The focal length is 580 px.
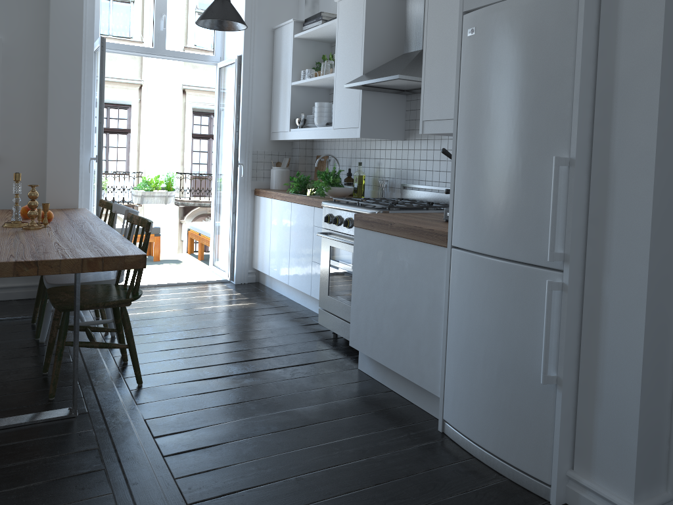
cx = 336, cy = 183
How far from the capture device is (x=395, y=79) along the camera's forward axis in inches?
135

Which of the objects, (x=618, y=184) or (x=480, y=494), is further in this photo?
(x=480, y=494)

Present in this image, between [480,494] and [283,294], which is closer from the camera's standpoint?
[480,494]

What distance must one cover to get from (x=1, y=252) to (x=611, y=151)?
244 centimetres

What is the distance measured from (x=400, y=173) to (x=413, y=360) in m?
1.78

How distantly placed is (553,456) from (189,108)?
40.4 feet

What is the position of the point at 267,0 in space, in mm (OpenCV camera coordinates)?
(-637, -1676, 5319)

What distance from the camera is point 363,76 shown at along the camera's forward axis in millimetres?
3872

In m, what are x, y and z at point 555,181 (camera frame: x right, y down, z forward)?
(0.74, -0.01, 1.97)

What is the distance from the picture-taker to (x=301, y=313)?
4367mm

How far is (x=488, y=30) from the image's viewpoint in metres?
2.29

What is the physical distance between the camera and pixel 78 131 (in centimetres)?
441

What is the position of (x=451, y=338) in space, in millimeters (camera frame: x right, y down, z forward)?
(492, 660, 2466)

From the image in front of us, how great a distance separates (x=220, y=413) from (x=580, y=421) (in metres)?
1.52

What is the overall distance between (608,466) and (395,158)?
268cm

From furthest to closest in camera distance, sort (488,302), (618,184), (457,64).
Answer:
(457,64) → (488,302) → (618,184)

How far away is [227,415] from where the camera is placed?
102 inches

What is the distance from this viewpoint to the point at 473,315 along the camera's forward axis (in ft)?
7.66

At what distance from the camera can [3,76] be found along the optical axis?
4.32 m

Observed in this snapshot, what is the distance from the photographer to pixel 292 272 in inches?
182

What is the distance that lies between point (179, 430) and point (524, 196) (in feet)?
5.60

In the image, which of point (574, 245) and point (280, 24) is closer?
point (574, 245)

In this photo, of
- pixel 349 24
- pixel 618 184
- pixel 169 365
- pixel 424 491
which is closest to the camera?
pixel 618 184
